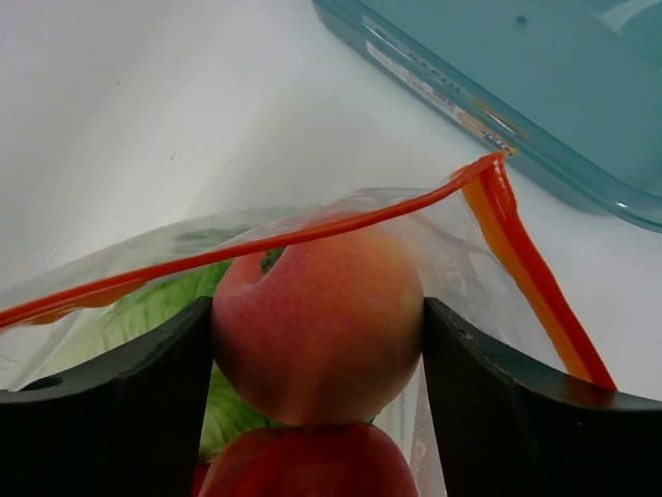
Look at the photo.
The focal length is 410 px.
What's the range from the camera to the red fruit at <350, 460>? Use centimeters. About 12 centimeters
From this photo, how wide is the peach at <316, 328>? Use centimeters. About 7 centimeters
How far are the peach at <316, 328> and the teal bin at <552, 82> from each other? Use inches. About 11 inches
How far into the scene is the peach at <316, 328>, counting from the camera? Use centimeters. About 11 centimeters
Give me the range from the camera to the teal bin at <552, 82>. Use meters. About 0.29 meters
